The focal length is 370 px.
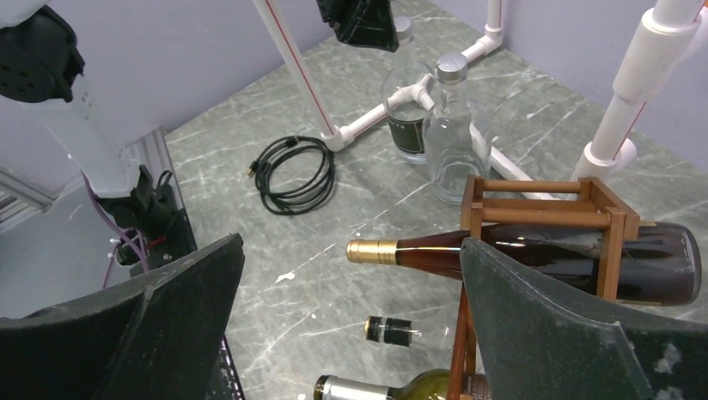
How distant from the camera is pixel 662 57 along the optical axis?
0.253 metres

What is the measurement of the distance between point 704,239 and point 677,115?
6.79 inches

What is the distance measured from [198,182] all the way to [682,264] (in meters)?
0.756

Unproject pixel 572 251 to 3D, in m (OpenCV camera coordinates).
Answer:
(0.196, 0.046, 0.326)

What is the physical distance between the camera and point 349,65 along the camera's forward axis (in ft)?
2.735

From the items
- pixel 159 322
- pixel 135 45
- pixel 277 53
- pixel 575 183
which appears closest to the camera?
pixel 159 322

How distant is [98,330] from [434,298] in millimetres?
484

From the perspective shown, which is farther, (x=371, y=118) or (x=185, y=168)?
(x=185, y=168)

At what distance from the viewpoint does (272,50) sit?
0.892 meters

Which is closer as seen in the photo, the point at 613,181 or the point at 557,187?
the point at 557,187

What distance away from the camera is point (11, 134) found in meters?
0.757

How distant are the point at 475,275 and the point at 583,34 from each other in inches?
23.84

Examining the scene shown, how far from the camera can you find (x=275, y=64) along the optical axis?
0.919 m

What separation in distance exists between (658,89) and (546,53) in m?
0.427

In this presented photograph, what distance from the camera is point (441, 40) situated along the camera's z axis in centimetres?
79.4

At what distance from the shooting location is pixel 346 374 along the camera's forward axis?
495 millimetres

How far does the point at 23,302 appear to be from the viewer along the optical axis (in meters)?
0.722

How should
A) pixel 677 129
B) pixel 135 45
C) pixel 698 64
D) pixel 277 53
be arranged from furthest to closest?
pixel 277 53, pixel 135 45, pixel 677 129, pixel 698 64

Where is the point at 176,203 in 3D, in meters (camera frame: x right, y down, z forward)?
(-0.354, 0.006, 0.752)

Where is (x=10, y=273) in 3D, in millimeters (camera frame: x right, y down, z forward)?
(-701, 150, 775)

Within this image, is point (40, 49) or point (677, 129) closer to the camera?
point (40, 49)

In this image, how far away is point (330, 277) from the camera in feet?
1.885

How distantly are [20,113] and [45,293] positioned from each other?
0.354 metres
